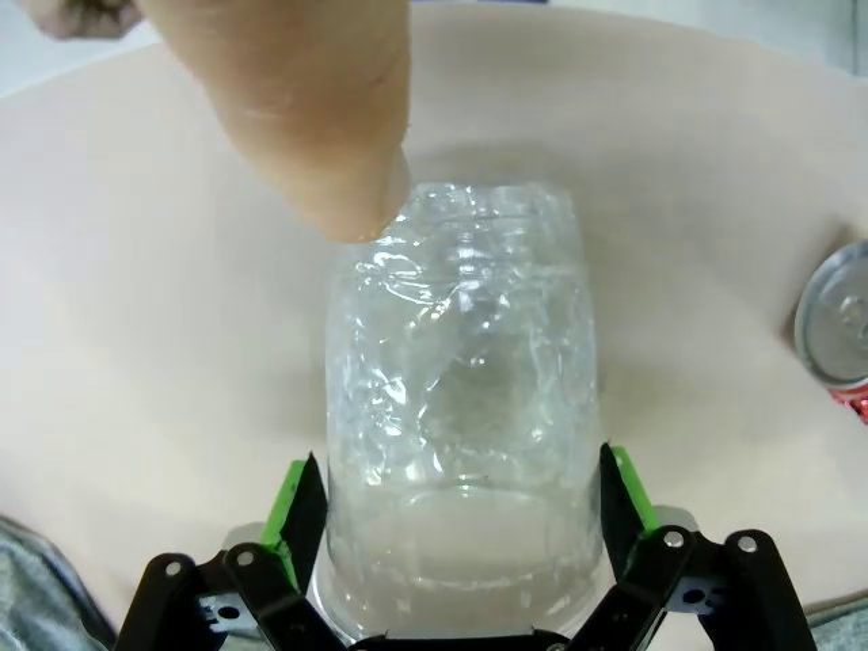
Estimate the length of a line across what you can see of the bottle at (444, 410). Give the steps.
Actual size ≈ 8.8 cm
Opposite edges: (326, 410), (600, 412)
Size in the image = √((600 - 326)² + (412 - 410)²) = 274 px
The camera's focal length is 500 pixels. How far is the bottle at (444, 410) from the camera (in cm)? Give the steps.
Depth = focal length · actual size / size in the image = 500 · 8.8 / 274 = 16.1 cm
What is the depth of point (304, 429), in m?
0.18
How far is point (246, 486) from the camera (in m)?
0.19
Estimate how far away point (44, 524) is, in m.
0.24
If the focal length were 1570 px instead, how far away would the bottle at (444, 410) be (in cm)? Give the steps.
Depth = focal length · actual size / size in the image = 1570 · 8.8 / 274 = 50.4 cm
